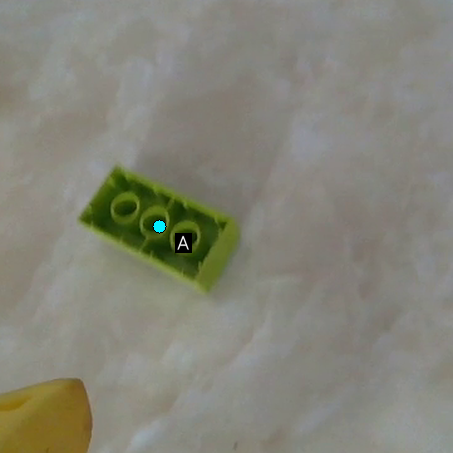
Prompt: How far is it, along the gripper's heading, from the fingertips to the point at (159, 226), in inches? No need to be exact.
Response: 5 inches

